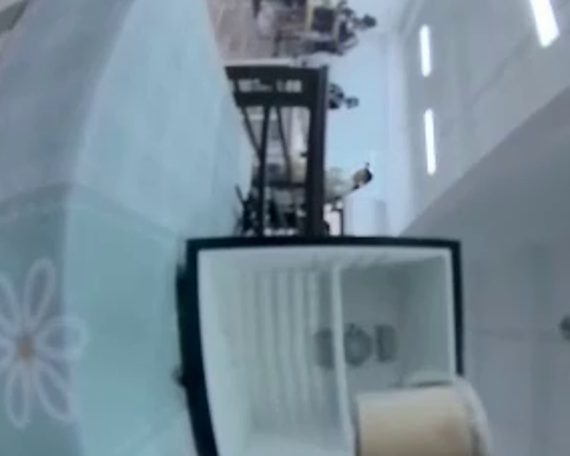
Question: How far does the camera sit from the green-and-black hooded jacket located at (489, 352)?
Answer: I don't see the green-and-black hooded jacket anywhere in the frame.

Question: Could you check if point (354, 256) is closer to the camera than 80 centimeters? Return a boolean.
Answer: true

Question: How far away from the viewer does point (205, 302) sit?
Answer: 48.9 centimeters

Question: Where in the image do you see any container, and how far from the camera (in cm)?
Answer: (273, 382), 62.3 centimeters

